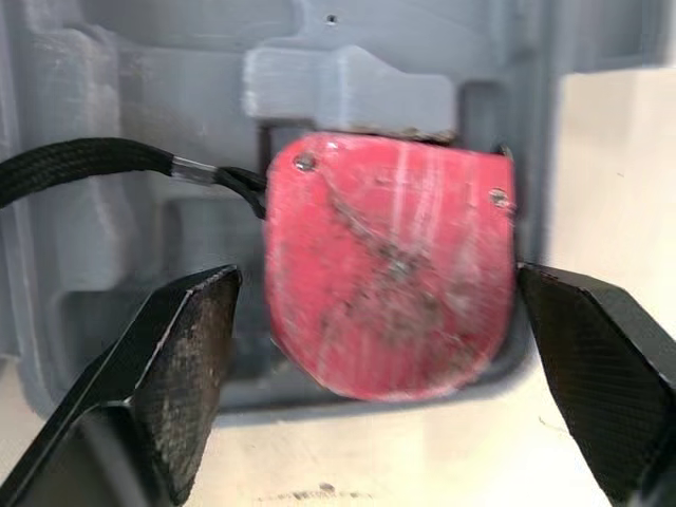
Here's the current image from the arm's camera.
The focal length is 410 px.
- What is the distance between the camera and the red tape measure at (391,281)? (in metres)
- 0.087 metres
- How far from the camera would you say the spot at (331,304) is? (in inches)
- 3.3 inches
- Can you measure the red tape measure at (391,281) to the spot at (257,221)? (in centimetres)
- 3.6 centimetres
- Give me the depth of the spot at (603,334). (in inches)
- 2.7 inches
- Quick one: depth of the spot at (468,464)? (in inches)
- 4.8 inches
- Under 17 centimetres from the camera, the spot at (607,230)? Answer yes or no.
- Yes
